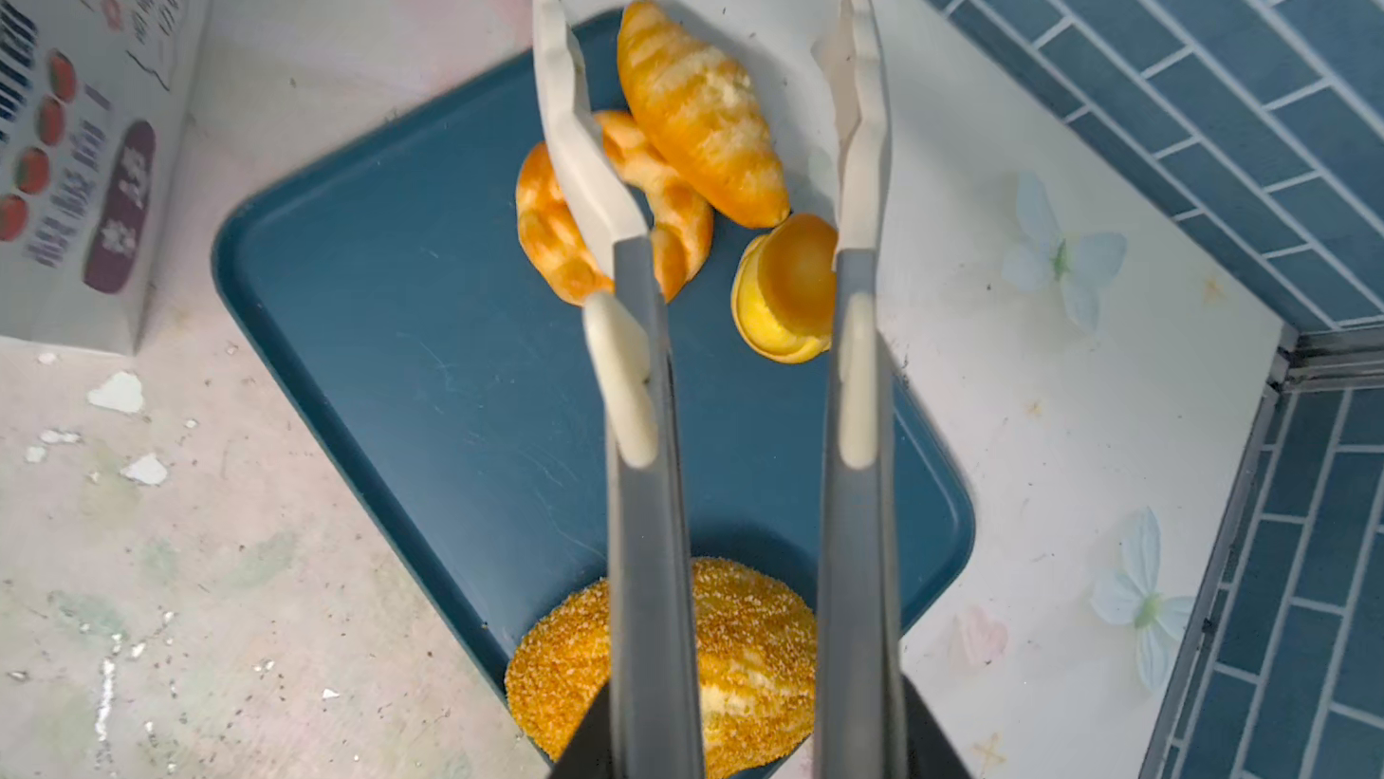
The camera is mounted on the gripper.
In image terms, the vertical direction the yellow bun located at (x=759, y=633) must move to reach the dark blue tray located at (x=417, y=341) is up.
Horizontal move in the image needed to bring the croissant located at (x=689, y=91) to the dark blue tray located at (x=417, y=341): left.
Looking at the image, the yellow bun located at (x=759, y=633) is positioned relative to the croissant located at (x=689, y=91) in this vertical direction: down.
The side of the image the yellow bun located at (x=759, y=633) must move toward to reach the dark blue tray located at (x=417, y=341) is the left.
